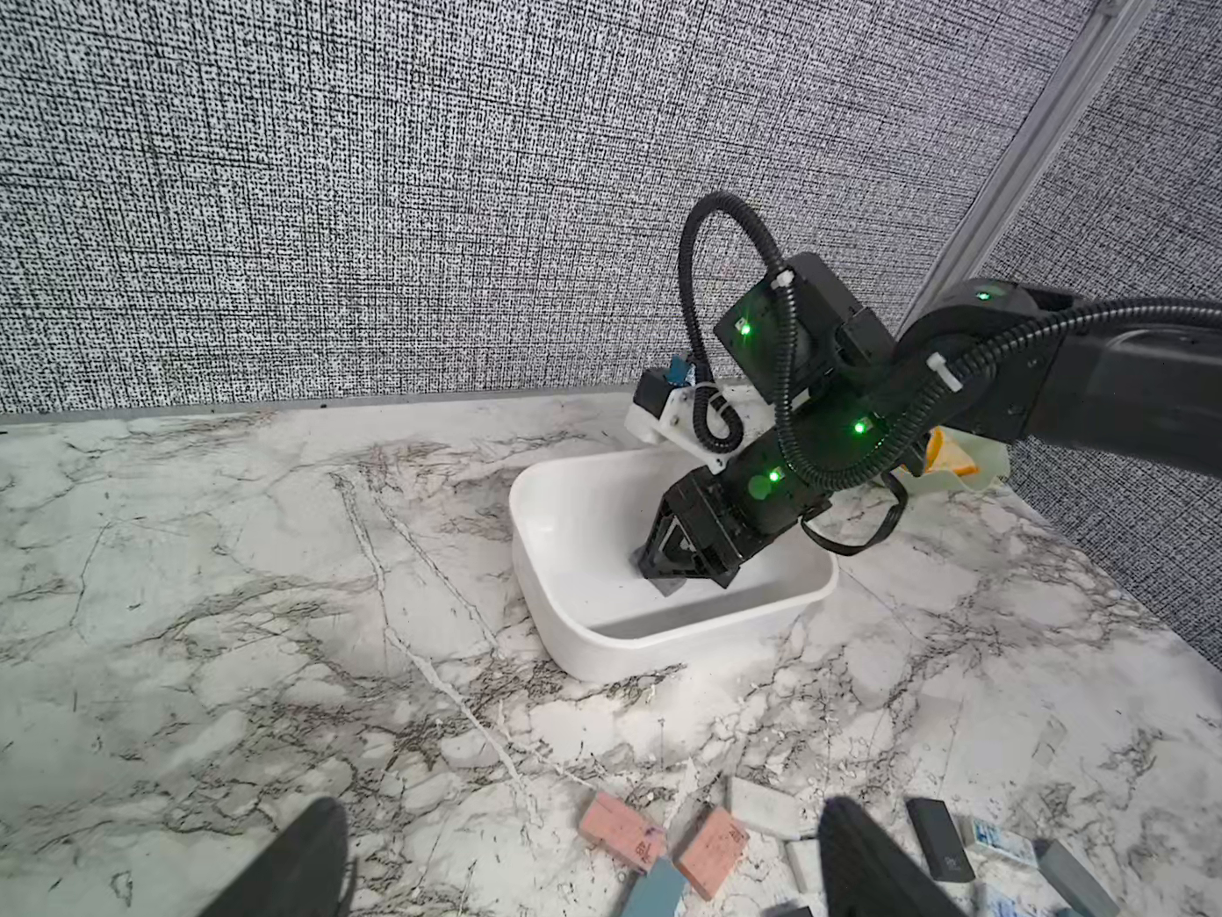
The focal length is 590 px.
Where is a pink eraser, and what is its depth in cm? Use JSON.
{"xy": [714, 851], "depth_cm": 33.8}
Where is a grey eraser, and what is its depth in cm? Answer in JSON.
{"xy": [1076, 884], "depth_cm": 37.4}
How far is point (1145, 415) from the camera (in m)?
0.254
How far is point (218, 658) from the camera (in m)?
0.353
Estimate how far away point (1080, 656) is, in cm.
53.6
